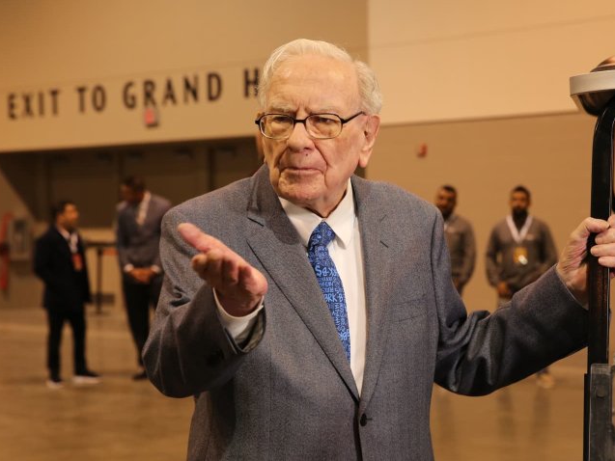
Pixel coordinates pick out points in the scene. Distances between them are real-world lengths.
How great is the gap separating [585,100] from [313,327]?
823 millimetres

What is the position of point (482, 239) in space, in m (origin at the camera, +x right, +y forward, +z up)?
(2.00, 11.70, -0.11)

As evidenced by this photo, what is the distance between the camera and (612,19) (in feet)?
34.5

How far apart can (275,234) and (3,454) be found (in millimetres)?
5047

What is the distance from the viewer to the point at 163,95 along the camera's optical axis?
1505 centimetres

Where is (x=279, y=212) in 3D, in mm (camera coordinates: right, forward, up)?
(-67, 2469, 43)

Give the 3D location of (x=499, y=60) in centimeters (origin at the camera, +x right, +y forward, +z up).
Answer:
(214, 1138, 190)

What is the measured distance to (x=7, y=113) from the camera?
56.4 feet

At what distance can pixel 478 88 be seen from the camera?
38.0ft

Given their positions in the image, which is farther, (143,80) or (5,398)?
(143,80)

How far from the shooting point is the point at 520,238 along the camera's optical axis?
939 cm

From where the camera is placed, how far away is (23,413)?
8.29 meters

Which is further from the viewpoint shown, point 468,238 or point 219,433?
point 468,238

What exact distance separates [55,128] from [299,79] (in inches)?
584

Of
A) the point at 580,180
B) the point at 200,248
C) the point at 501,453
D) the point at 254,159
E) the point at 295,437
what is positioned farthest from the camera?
the point at 254,159

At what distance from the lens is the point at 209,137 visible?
14629 millimetres

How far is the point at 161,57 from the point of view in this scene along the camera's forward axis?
15.0 metres

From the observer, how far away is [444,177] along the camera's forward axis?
1201 centimetres

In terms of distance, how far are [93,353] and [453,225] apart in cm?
447

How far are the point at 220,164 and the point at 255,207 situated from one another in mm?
12954

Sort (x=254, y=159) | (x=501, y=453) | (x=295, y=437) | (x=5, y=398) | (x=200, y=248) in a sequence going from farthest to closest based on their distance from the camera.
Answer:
(x=254, y=159), (x=5, y=398), (x=501, y=453), (x=295, y=437), (x=200, y=248)

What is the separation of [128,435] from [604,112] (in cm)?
566

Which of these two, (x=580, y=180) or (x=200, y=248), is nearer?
(x=200, y=248)
